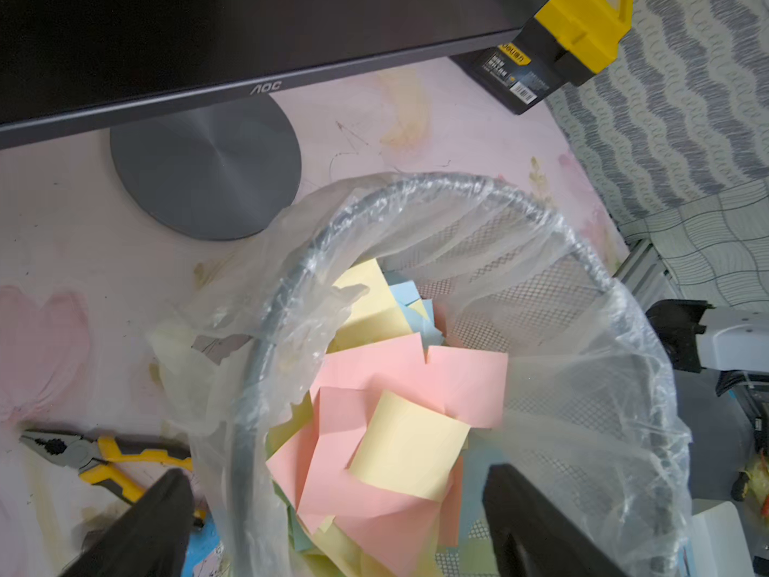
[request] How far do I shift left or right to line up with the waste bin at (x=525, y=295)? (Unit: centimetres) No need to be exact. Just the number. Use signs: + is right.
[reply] 12
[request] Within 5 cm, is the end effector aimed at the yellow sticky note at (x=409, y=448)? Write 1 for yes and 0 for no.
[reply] 0
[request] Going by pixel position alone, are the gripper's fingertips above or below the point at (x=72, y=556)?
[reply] above
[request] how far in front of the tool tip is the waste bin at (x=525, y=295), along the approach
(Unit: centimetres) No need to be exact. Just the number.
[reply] 15
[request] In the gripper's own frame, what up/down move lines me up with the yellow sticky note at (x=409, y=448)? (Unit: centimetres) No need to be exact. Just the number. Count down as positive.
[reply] 10
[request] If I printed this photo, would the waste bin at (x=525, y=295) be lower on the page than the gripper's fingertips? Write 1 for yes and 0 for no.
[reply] 0
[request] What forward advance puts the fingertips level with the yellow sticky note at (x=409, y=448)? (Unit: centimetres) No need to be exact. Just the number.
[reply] 10
